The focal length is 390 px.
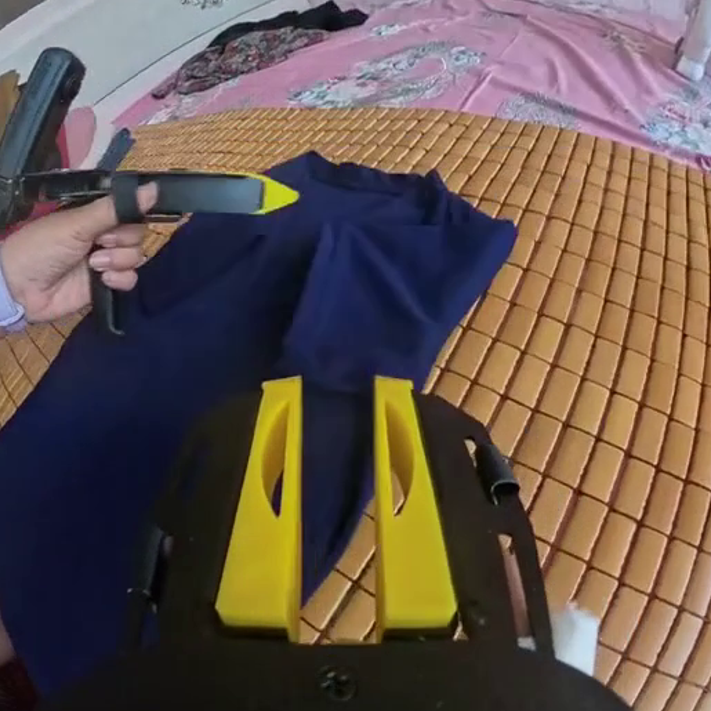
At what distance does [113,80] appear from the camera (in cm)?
109.8

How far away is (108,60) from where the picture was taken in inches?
41.01

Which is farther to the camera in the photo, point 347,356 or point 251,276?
point 251,276

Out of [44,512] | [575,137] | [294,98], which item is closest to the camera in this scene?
[44,512]

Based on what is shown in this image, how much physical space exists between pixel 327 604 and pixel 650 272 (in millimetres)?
413

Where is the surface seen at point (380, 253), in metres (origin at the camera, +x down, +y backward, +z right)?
(-0.109, -0.405, 0.027)

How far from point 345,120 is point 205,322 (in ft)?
1.502

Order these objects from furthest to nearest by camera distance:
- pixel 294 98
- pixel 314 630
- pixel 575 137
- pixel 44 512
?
pixel 294 98 > pixel 575 137 > pixel 44 512 > pixel 314 630

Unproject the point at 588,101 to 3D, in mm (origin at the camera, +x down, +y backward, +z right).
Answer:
(-430, -509, 394)

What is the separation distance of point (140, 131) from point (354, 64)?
68.6 centimetres

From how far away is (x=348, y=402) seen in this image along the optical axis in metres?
0.320

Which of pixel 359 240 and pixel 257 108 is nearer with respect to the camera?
pixel 359 240

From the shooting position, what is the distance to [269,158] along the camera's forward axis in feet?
2.008

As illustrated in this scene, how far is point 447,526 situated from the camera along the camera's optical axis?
0.233 feet

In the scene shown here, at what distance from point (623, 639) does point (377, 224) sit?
1.459 ft

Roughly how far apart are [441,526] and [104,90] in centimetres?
175.5

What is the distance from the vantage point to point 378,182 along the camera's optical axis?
47.1 cm

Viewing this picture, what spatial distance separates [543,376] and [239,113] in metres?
0.870

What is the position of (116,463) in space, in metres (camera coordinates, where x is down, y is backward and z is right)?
(0.109, -0.346, -0.248)

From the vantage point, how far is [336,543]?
0.259 meters

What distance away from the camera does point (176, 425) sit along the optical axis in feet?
1.160

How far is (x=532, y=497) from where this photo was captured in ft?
0.812

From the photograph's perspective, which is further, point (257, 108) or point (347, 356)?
point (257, 108)
